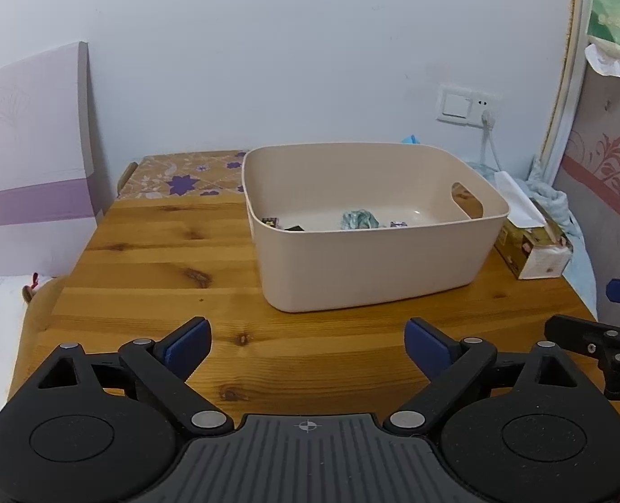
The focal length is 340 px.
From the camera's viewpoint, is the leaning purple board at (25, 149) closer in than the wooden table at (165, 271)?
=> no
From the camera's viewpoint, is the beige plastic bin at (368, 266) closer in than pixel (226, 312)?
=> yes
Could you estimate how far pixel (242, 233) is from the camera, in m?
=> roughly 0.469 m
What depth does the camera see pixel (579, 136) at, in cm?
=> roughly 66.4 cm
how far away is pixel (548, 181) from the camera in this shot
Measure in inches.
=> roughly 31.8 in
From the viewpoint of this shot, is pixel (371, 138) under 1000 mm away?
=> yes
